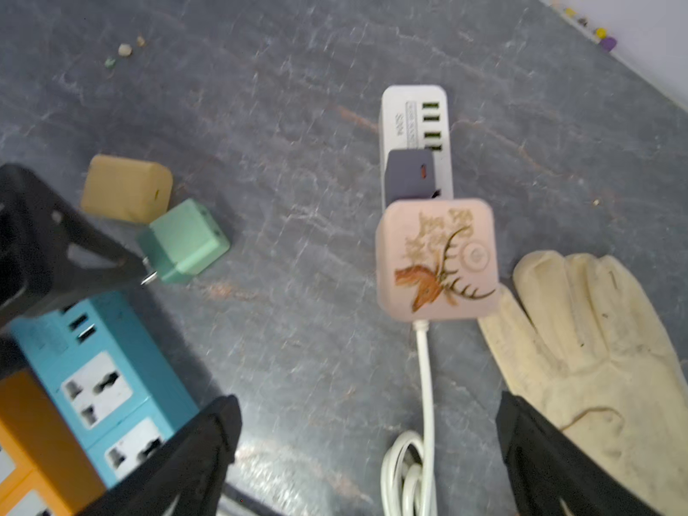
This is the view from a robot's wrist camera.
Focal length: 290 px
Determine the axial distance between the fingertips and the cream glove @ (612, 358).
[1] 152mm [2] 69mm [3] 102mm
3
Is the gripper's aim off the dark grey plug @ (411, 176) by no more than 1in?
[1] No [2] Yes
1
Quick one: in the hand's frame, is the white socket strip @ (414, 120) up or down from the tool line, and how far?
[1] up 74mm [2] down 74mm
1
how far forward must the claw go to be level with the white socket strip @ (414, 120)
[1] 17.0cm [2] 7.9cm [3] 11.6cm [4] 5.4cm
1
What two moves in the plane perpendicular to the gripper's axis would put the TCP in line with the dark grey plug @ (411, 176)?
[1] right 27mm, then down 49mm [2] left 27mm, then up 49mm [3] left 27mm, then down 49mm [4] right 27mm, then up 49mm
4
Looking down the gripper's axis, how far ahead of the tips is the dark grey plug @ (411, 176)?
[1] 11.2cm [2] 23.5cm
1
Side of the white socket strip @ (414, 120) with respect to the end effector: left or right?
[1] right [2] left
1
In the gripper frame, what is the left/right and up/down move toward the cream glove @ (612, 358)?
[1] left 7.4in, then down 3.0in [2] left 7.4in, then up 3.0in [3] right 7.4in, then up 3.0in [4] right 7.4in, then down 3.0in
4
